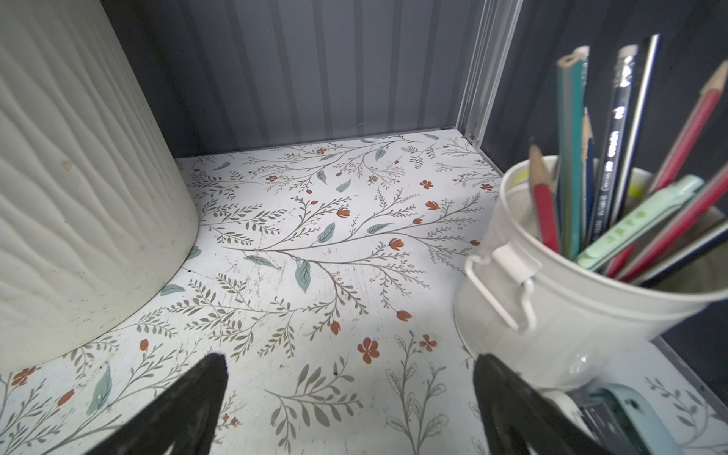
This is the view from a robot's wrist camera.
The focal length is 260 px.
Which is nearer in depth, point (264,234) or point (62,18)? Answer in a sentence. Between point (62,18) and point (264,234), the nearer to the camera turns out to be point (62,18).
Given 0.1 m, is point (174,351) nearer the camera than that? No.
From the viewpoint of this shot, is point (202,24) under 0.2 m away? No.
